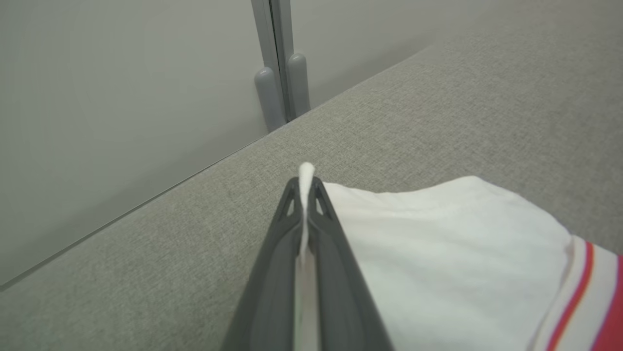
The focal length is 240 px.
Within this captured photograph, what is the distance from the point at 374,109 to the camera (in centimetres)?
19.2

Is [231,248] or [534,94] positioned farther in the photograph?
[534,94]

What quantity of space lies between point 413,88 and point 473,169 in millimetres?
91

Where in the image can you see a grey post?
(277, 48)

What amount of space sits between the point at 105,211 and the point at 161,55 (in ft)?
1.039

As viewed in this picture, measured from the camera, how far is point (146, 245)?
0.135m

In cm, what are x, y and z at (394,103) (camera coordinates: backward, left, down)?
(-19.4, -6.8, -5.4)

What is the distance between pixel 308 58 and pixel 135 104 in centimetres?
28.7

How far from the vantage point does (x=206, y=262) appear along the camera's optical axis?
0.125 meters

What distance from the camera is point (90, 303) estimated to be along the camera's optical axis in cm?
11.7

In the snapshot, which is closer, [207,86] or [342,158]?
[342,158]

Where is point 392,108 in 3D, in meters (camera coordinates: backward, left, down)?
(-0.190, -0.064, -0.048)

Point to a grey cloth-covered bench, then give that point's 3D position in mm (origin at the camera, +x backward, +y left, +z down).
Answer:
(438, 97), at (-191, -102, -58)

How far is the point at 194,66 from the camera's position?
33.5cm

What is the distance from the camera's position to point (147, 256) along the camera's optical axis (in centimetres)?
13.0

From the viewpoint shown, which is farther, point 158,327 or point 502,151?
point 502,151

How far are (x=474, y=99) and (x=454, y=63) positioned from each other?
0.186 ft

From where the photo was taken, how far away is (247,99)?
425 mm

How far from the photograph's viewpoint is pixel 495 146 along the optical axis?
0.156m
